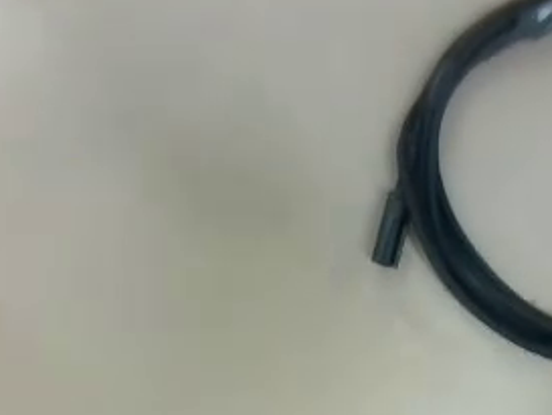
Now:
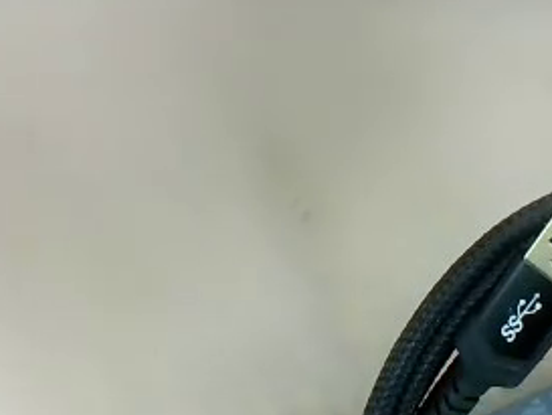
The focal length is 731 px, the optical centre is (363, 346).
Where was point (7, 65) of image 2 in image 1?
[190, 207]
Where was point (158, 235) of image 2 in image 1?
[388, 355]
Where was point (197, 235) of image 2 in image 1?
[428, 347]
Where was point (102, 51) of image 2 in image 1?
[293, 178]
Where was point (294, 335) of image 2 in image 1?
out of view
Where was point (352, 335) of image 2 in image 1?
out of view
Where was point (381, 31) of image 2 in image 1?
out of view
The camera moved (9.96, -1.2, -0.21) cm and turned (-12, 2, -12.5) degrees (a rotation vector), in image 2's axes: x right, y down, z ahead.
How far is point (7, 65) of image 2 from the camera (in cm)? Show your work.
Same point in image 1: (190, 207)
Lens distortion: too large to triangulate
Depth by eye ~ 29.4 cm
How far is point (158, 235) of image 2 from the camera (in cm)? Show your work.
Same point in image 1: (388, 355)
Lens distortion: too large to triangulate
Depth by eye ~ 32.2 cm
